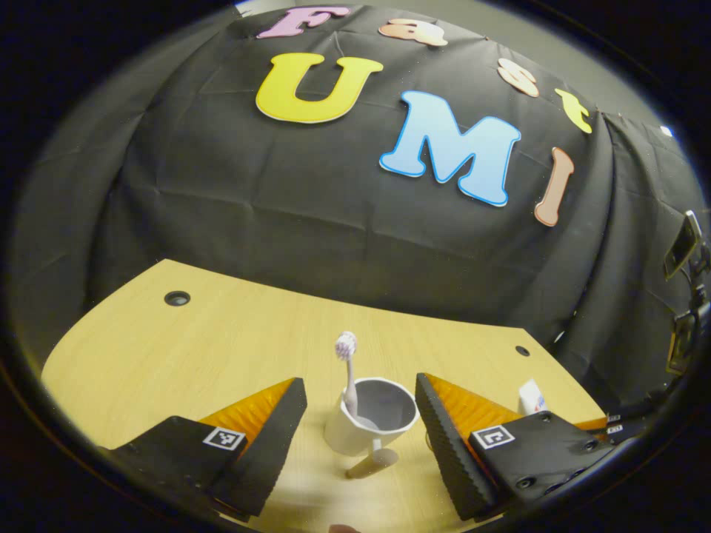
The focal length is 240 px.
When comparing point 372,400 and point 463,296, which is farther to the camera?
point 463,296

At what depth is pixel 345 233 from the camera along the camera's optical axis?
23.64 inches

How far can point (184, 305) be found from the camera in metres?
0.38

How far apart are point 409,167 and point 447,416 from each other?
1.927 ft

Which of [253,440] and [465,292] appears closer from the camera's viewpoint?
[253,440]

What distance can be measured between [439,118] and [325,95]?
306mm

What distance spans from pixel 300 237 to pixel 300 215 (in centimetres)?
6.6

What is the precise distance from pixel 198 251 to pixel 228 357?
46.1 cm

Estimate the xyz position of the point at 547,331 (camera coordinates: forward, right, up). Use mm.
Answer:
(769, 870, -323)

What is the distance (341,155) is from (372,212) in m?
0.18

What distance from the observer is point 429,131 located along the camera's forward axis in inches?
19.50

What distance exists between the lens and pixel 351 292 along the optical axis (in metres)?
0.67

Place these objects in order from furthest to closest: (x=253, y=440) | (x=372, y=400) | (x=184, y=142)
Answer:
(x=184, y=142)
(x=372, y=400)
(x=253, y=440)

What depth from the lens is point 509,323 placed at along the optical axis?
28.98 inches

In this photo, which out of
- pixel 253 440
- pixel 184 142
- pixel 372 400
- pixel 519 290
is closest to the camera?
pixel 253 440

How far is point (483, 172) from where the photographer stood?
21.36 inches

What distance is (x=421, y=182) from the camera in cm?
55.3

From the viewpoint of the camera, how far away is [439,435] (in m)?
0.07

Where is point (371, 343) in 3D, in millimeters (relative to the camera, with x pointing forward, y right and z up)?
(433, 31, -169)

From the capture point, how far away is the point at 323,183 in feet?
1.80

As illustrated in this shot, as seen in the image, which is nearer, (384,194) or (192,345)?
(192,345)

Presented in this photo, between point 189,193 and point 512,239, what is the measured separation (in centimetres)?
97.3

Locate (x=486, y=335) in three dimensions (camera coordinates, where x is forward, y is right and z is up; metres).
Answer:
(0.564, 0.366, -0.217)
